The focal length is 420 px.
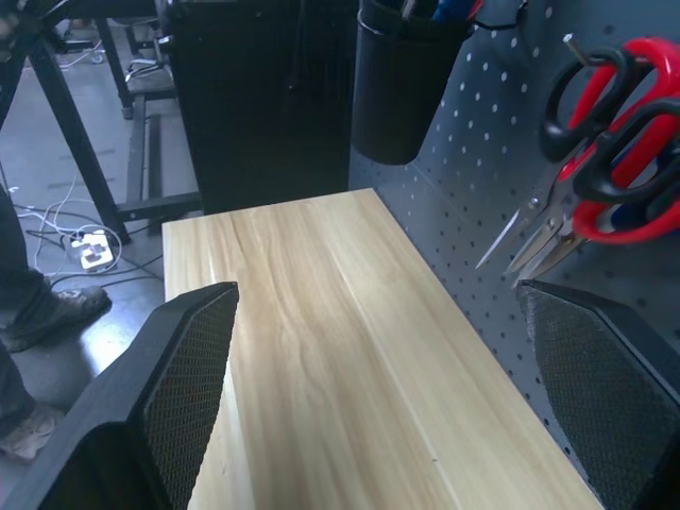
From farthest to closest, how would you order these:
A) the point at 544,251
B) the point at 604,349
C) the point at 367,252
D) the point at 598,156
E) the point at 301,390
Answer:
1. the point at 367,252
2. the point at 301,390
3. the point at 544,251
4. the point at 598,156
5. the point at 604,349

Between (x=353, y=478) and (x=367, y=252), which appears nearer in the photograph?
(x=353, y=478)

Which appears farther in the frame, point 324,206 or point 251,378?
point 324,206

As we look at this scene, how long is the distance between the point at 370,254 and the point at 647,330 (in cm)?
43.2

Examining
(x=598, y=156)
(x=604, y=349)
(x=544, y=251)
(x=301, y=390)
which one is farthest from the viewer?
(x=301, y=390)

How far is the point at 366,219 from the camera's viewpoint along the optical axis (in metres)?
0.558

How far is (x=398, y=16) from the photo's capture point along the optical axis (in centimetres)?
25.7

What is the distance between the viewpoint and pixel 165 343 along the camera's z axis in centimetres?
6.9

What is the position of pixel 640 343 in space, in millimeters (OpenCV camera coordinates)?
(50, 15, 68)

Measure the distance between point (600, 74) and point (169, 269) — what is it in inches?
16.50

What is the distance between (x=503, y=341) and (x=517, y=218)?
124 mm

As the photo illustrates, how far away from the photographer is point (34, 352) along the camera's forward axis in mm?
1299

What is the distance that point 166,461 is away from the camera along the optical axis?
6.4 cm

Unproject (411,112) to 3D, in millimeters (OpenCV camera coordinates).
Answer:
(57, -105, 307)

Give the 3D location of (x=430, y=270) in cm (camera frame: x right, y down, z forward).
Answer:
(11.1, 1.8, 48.5)

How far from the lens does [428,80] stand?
28.7 cm

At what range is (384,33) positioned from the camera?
0.268m

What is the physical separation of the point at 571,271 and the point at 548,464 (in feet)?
0.502

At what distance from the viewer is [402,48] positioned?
27.0cm

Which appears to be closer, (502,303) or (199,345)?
(199,345)

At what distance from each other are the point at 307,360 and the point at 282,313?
0.200 ft

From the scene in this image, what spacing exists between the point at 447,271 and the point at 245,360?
0.229 metres

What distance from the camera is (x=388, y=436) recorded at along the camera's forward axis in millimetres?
329
